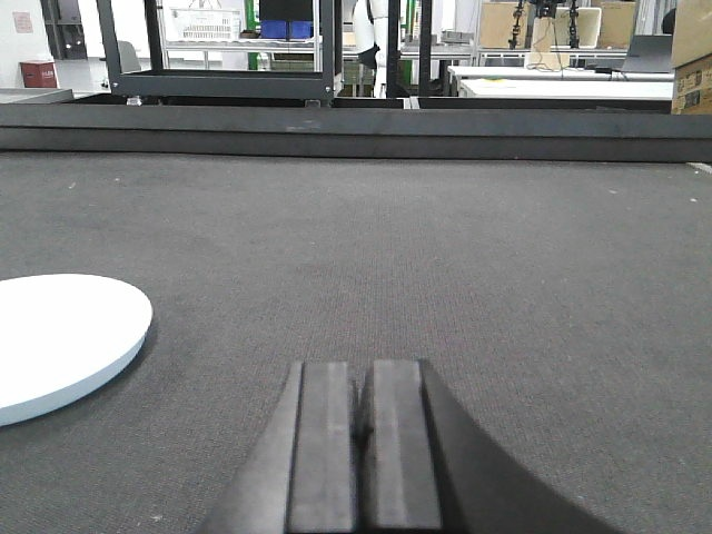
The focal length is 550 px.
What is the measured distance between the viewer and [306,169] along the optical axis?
88.7cm

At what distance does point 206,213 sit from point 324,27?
1045mm

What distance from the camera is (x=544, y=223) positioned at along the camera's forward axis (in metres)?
0.67

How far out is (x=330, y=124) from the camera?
0.93 m

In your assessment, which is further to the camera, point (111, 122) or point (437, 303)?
point (111, 122)

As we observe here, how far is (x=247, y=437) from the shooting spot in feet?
1.08

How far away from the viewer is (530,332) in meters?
0.44

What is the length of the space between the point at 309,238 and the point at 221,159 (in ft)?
1.25

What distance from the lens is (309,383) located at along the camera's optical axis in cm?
10.4

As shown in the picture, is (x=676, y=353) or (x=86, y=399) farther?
(x=676, y=353)

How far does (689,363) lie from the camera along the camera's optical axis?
400 millimetres

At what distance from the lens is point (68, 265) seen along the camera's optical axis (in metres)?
0.54

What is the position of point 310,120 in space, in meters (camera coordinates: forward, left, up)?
(0.929, 0.075, 0.217)

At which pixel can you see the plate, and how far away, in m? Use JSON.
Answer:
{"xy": [56, 335], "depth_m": 0.412}

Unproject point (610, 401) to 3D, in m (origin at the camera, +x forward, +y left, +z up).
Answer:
(0.361, -0.166, -0.099)

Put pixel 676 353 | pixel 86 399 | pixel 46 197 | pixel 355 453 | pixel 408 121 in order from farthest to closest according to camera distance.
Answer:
pixel 408 121
pixel 46 197
pixel 676 353
pixel 86 399
pixel 355 453

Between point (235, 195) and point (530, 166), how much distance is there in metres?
0.48

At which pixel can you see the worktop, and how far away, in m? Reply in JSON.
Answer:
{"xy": [523, 268], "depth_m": 0.551}
